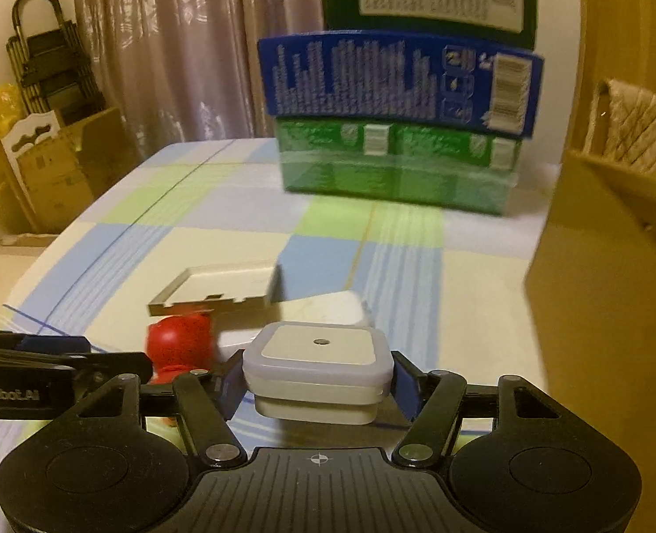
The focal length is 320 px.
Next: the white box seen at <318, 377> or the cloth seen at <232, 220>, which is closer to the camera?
The white box
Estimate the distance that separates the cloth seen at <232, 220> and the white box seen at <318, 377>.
Roughly 27.8 centimeters
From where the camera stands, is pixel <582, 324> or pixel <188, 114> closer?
Pixel <582, 324>
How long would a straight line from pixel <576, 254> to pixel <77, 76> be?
Roughly 205.0 centimeters
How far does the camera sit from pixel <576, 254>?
Roughly 16.0 centimeters
